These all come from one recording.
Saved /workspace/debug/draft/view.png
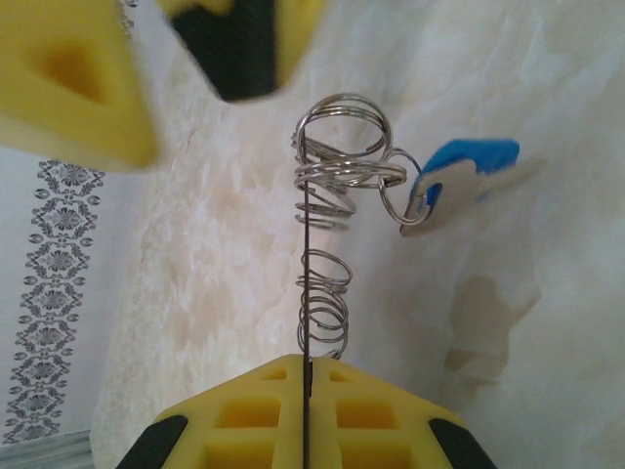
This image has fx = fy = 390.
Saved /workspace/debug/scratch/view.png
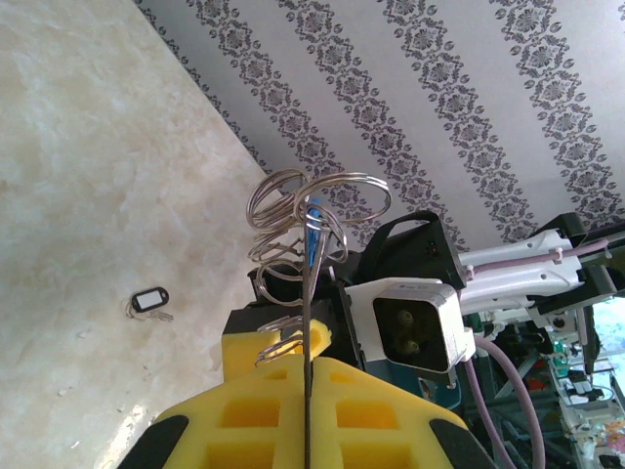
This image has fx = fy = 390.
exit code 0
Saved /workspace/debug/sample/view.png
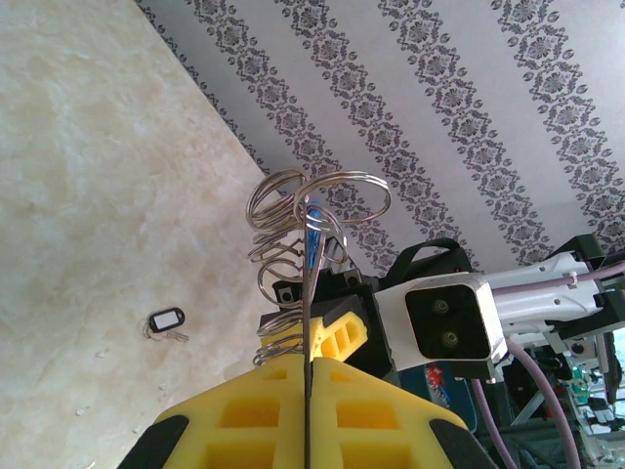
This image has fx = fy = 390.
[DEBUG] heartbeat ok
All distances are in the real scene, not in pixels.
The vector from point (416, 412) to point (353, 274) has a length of 7 inches.
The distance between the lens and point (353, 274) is 9 inches.
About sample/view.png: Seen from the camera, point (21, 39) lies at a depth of 17 inches.
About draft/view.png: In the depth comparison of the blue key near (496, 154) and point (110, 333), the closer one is the blue key near (496, 154).
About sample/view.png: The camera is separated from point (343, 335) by 7 inches.
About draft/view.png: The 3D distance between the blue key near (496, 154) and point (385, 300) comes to 3 inches.
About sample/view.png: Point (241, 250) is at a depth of 23 inches.
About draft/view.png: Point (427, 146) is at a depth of 6 inches.
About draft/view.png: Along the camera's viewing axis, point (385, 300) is 7 inches out.
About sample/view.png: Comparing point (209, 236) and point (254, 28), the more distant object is point (254, 28).
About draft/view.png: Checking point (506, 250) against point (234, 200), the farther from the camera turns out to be point (234, 200).
